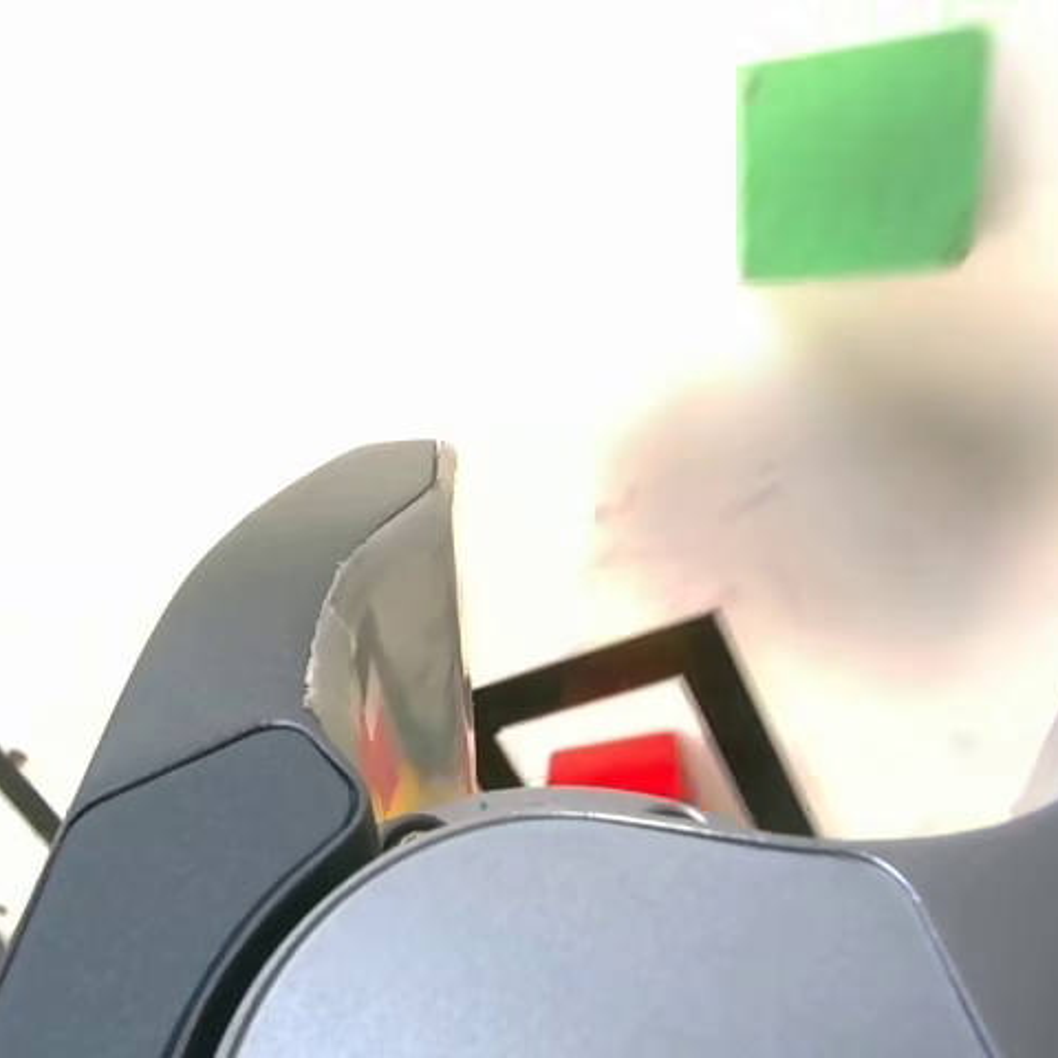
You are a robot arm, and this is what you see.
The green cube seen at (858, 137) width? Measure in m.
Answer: Maybe 0.040 meters.
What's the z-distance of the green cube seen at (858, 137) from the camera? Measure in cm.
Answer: It's 14.8 centimeters away.
